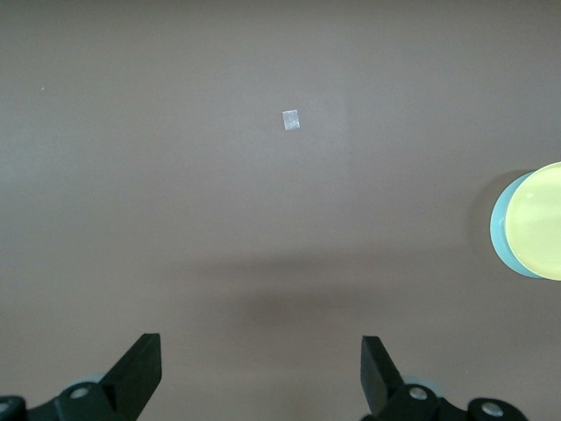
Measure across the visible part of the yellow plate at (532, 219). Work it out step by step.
Physical span ~ 15.4 cm
Edge pixels: (532, 174), (532, 271)
Span in the image = 271 - 174 = 97 px
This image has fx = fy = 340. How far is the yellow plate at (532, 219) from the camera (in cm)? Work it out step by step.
Depth = focal length * physical span / span in the image = 340 * 15.4 / 97 = 54.0 cm
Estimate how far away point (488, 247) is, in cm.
56.1
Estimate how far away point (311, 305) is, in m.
0.584
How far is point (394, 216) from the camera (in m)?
0.559
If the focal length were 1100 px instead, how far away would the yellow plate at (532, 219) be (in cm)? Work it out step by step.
Depth = focal length * physical span / span in the image = 1100 * 15.4 / 97 = 174.6 cm
